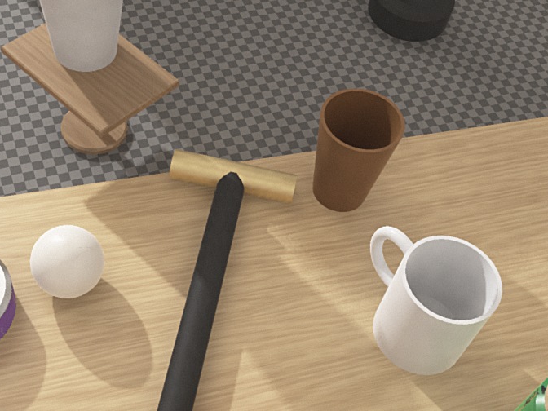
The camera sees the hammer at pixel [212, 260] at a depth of 63.2 centimeters.
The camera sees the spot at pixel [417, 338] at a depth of 58.6 centimeters.
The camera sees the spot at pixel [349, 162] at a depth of 64.2 centimeters.
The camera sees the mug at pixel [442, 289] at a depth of 65.1 centimeters.
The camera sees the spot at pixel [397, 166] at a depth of 75.1 centimeters.
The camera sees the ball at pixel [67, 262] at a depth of 58.2 centimeters.
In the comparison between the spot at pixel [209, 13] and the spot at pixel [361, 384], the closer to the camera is the spot at pixel [361, 384].
